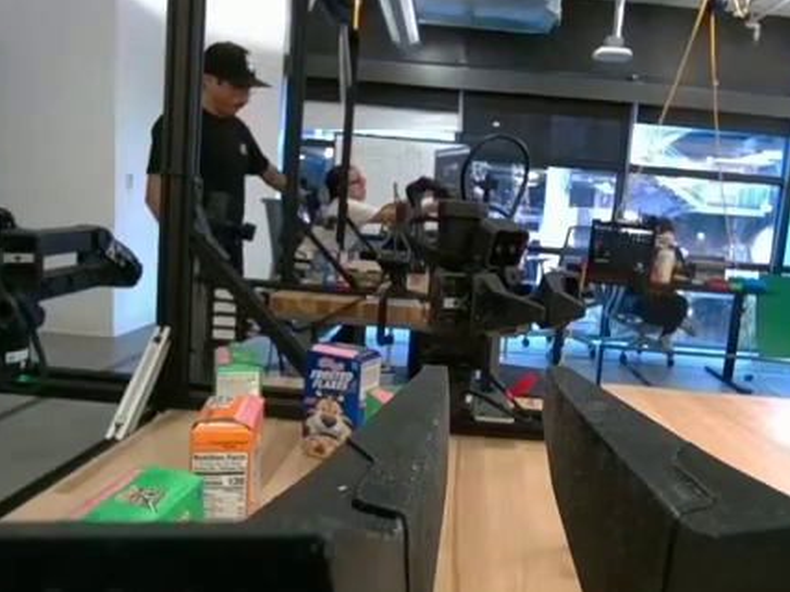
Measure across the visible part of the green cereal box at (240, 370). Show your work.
True span: about 4.2 cm
Endpoints: (215, 370), (261, 370)
Span in pixels = 261 - 215 = 46 px
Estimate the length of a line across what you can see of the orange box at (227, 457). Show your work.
True span: about 4.4 cm
Endpoints: (191, 455), (258, 459)
Span in pixels = sqrt((258 - 191)^2 + (459 - 455)^2) = 67 px
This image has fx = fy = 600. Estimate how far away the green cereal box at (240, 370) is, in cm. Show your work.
Depth = focal length * true span / span in pixels = 600 * 4.2 / 46 = 54.8 cm
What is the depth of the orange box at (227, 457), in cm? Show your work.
Depth = focal length * true span / span in pixels = 600 * 4.4 / 67 = 39.4 cm
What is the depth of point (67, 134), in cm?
357.0
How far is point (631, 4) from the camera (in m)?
4.489
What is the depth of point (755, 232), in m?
4.636
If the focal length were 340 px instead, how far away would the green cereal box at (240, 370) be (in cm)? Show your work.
Depth = focal length * true span / span in pixels = 340 * 4.2 / 46 = 31.0 cm
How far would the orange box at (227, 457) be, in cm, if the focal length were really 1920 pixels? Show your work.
Depth = focal length * true span / span in pixels = 1920 * 4.4 / 67 = 126.1 cm
